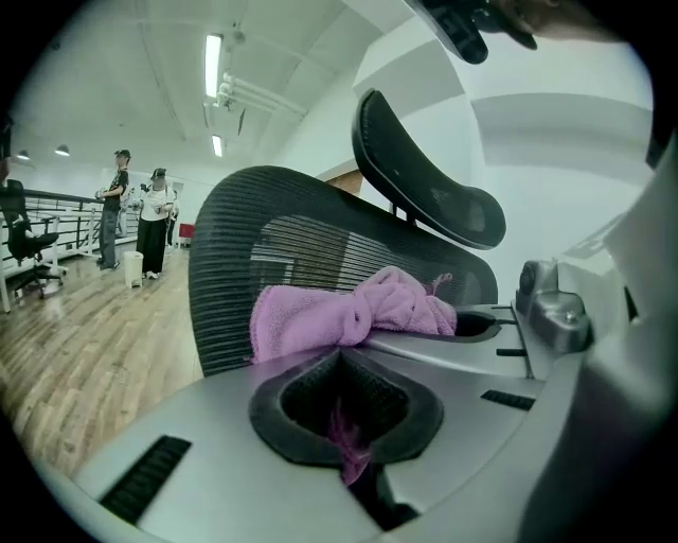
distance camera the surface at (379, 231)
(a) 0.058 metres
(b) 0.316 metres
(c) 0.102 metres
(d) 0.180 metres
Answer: d
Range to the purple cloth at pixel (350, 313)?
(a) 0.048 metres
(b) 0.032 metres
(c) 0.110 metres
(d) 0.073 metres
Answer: c
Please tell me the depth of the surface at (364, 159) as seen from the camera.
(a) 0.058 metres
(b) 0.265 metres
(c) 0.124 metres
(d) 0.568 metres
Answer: c
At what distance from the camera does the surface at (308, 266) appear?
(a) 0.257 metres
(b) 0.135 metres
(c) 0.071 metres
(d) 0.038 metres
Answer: b
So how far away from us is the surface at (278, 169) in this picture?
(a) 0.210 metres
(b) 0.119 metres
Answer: b
